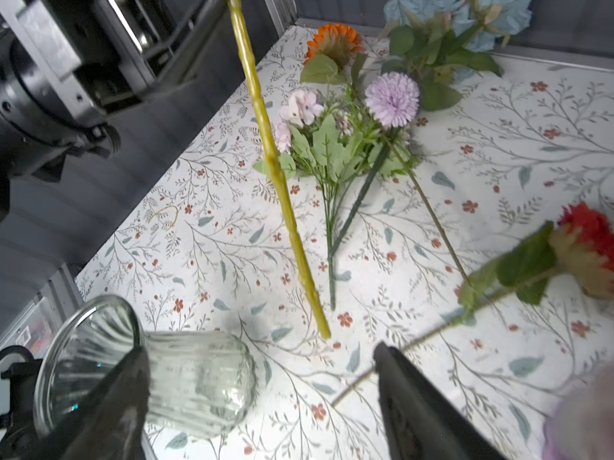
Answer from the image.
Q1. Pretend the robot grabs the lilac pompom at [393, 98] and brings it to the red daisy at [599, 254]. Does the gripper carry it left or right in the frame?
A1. Right

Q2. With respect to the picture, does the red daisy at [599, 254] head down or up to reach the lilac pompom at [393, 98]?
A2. Up

